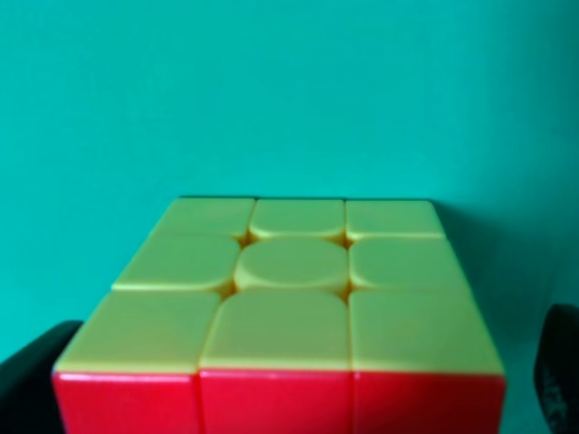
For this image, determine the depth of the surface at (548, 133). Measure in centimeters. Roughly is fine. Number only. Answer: 11
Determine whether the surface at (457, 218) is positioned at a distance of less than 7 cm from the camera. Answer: no
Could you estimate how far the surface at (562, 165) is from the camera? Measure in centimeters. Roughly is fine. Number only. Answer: 11
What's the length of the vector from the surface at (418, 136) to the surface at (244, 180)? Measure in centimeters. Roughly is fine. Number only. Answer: 4
